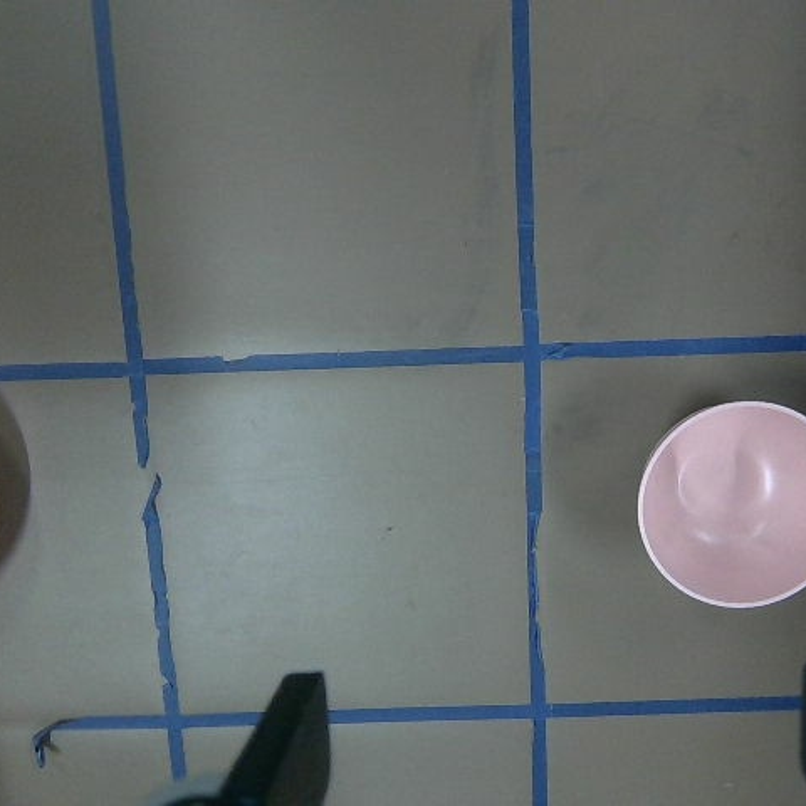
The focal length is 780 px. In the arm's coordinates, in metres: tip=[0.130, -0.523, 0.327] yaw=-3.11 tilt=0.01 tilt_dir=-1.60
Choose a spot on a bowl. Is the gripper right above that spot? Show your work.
Bowl: at (746, 494)
Going straight down, the gripper lands at: (526, 447)
Error right in the picture ≈ 0.135 m
Error up in the picture ≈ -0.032 m
Picture right, in the arm's axes = (cos(yaw), sin(yaw)) = (cos(-3.11), sin(-3.11)) = (-1.000, -0.032)
Picture up, in the arm's axes = (-sin(yaw), cos(yaw)) = (0.032, -1.000)
Move = error right · picture right + error up · picture up = 0.135 · (-1.000, -0.032) + (-0.032) · (0.032, -1.000) = (-0.136, 0.028) m
New position = tip + move = (0.130, -0.523) + (-0.136, 0.028) = (-0.006, -0.495) m
Length of the move = √((-0.136)² + 0.028²) = 0.139 m
Lined up (within 0.02 m)? 0.139 ≥ 0.02, so no
